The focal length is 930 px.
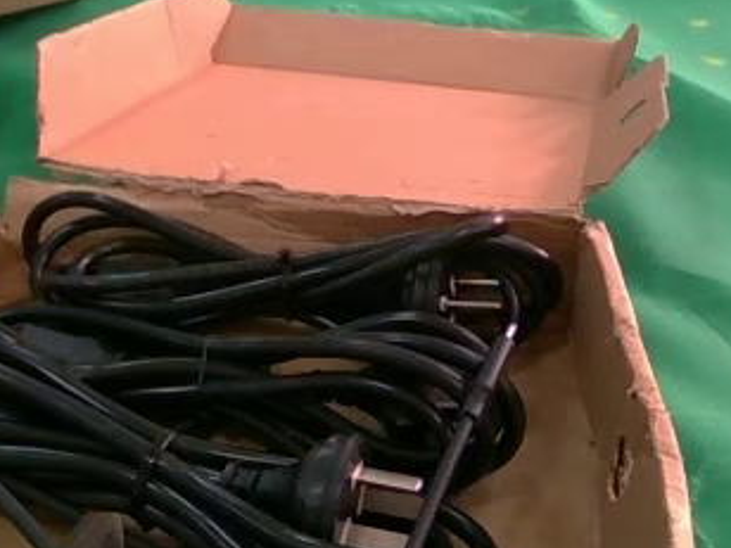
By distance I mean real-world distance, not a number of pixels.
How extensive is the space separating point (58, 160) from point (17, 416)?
0.147 meters

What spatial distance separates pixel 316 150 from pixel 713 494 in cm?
22.4

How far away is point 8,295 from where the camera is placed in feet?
1.223

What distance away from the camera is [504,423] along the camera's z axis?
0.947ft

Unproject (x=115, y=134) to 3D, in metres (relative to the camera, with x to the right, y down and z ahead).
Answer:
(-0.114, -0.065, 0.427)

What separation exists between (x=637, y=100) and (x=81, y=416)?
0.264m

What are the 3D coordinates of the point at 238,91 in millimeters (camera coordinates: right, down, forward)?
(-67, -97, 489)

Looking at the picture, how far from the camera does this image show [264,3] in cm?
58.8

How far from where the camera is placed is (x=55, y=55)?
40.6 cm

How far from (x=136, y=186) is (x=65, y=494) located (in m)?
0.137

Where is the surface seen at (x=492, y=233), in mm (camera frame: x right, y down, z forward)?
(45, -15, 326)

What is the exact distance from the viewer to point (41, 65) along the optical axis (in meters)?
0.400

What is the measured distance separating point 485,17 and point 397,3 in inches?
2.31

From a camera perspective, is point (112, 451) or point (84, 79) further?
point (84, 79)

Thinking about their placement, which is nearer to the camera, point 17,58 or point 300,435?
point 300,435

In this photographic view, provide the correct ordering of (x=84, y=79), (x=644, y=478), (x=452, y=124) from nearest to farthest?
(x=644, y=478) → (x=84, y=79) → (x=452, y=124)

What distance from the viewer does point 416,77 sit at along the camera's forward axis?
1.658 ft

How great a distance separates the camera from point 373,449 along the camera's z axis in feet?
0.953

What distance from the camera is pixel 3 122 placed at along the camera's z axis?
1.582ft

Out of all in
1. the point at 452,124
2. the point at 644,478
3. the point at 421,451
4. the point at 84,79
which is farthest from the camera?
the point at 452,124

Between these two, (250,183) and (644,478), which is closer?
(644,478)

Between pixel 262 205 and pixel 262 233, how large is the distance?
1.1cm

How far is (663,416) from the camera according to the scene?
260 millimetres
